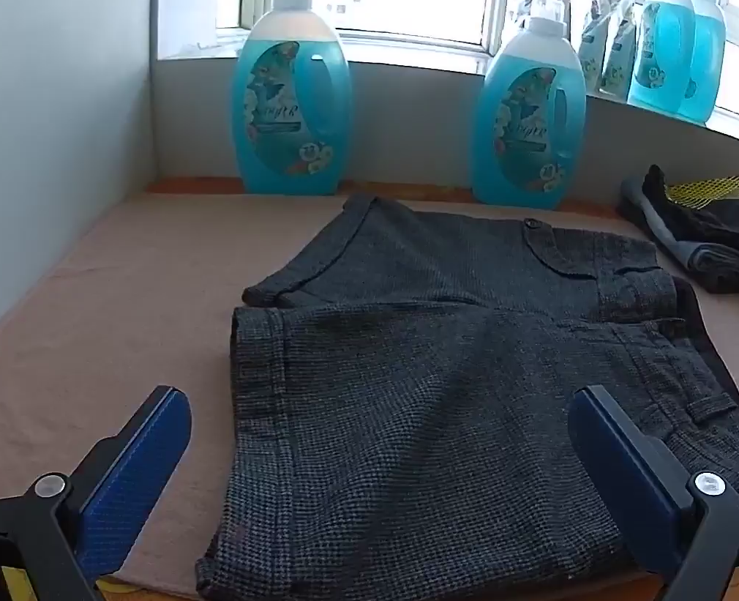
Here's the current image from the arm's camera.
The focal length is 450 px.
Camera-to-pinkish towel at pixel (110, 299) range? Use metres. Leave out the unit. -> 0.362
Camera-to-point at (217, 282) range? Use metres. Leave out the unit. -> 0.401
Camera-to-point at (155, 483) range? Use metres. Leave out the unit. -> 0.088
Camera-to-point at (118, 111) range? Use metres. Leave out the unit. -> 0.496
